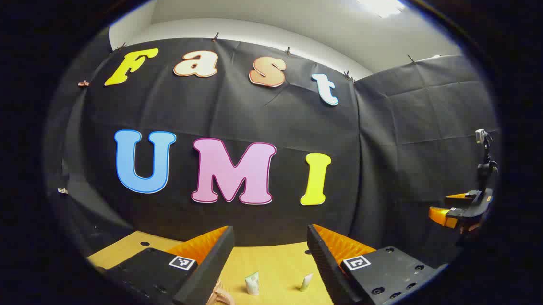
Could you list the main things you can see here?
Colourful letters, black curtain, table, gripper fingers, small objects
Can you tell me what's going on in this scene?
A fisheye view looks across a light wooden table towards a black cloth backdrop decorated with big colourful letters that read "Fast UMI". Two black and orange gripper fingers with square markers reach in from the bottom, and a couple of small pale objects stand on the table between them. Another black and orange device can be seen off to the right.
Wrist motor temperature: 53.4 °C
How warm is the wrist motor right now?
53.4 °C
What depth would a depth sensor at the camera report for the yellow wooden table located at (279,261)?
556 mm
